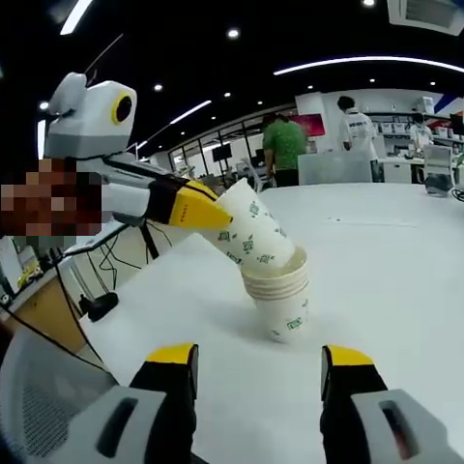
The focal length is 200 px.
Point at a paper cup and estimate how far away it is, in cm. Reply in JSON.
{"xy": [253, 241], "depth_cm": 17.9}
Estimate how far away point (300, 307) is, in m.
0.210
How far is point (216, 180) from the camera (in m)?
4.587
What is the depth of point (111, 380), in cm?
19.2
